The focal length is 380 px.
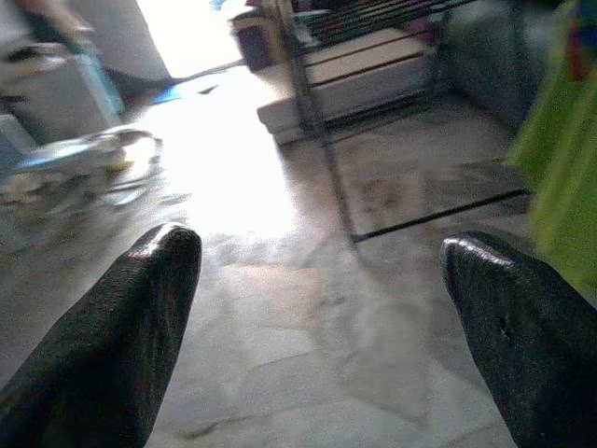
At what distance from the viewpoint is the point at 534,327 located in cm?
6.5

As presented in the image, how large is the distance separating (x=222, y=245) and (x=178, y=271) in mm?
1183

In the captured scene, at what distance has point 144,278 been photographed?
0.229 ft

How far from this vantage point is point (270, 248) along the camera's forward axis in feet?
3.850

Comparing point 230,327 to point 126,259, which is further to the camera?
point 230,327

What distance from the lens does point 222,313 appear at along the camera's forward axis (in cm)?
101.9

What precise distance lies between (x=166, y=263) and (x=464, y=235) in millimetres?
71

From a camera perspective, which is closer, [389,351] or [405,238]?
[389,351]

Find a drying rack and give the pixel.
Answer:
(321,121)

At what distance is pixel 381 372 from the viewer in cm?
80.0

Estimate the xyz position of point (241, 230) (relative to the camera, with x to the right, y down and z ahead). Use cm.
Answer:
(-20.6, 2.5, 128.5)

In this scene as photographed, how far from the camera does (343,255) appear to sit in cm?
106.4

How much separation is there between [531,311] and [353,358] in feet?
2.702

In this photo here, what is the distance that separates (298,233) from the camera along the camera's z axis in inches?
46.85

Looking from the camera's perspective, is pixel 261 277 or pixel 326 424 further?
pixel 261 277

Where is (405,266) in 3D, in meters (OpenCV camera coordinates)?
(0.265, 0.112, 0.974)

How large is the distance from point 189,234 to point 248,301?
3.159 ft

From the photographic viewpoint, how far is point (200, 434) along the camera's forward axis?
2.627ft
